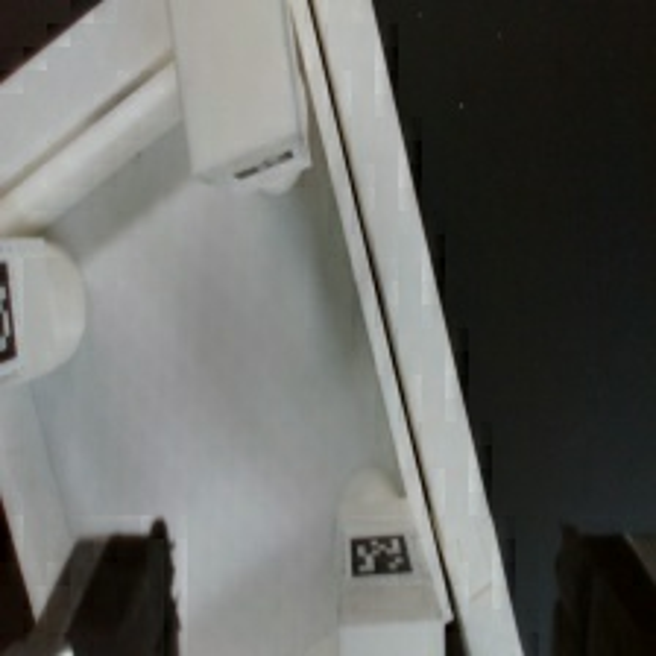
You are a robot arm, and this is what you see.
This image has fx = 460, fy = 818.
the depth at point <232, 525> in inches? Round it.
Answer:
Roughly 9 inches
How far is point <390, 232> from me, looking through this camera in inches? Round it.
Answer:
Roughly 7 inches
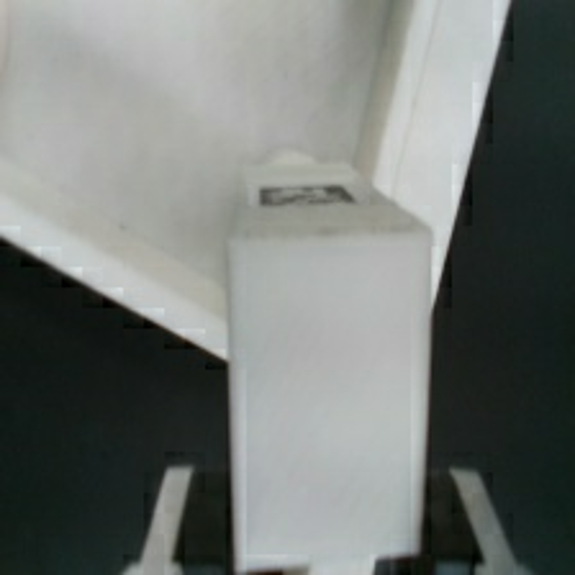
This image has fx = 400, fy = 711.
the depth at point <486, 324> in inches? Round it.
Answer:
Roughly 7 inches
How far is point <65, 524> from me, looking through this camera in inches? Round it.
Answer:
Roughly 6 inches
